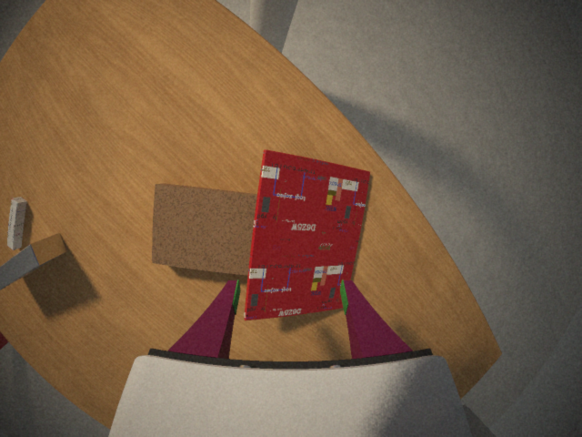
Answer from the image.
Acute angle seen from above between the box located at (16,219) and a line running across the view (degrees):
64
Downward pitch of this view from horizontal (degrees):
77
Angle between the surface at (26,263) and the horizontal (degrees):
0
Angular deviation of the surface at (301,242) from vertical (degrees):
73
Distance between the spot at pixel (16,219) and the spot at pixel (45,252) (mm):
67
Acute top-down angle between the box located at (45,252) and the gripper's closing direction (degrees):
20
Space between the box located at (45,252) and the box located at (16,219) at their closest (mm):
10
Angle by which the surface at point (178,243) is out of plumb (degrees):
90
